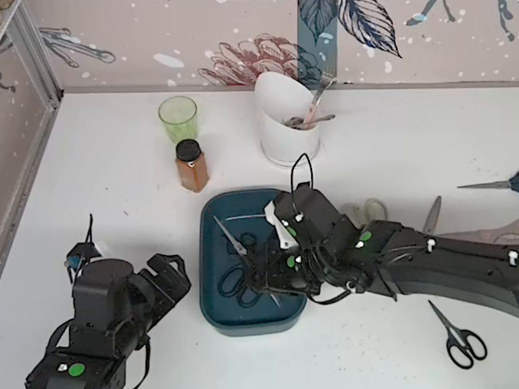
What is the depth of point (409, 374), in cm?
84.9
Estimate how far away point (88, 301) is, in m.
0.618
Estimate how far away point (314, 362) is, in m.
0.863
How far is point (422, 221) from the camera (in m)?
1.012
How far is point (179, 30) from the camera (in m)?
1.177
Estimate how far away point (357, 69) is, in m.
1.245
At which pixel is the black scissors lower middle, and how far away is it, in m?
(251, 284), 0.845 m
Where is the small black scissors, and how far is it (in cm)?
(250, 281), 84.6 cm
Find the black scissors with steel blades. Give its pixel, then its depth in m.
(433, 216), 1.024 m
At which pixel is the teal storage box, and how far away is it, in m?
(229, 219), 1.006 m
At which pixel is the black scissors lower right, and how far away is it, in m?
(464, 346), 0.870 m
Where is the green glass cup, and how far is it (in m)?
(180, 115), 1.107 m
